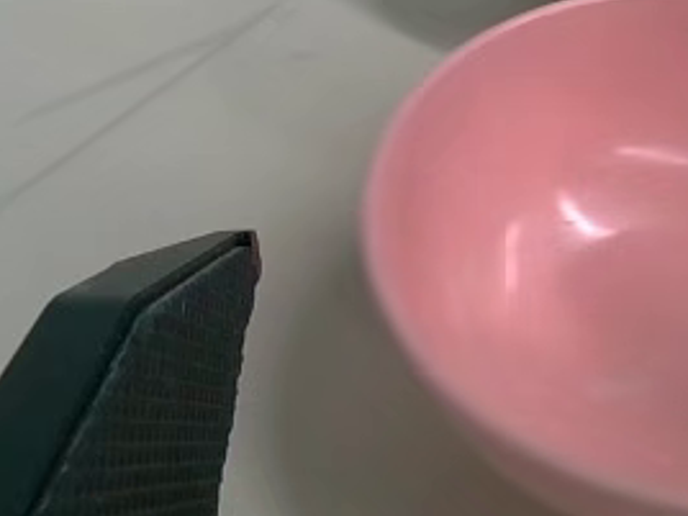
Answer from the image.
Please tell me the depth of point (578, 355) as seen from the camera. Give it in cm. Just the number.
22.6
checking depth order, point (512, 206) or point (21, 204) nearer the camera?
point (512, 206)
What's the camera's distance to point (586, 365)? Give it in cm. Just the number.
22.5
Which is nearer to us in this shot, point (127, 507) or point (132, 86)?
point (127, 507)
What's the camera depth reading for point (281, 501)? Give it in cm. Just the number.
21.4
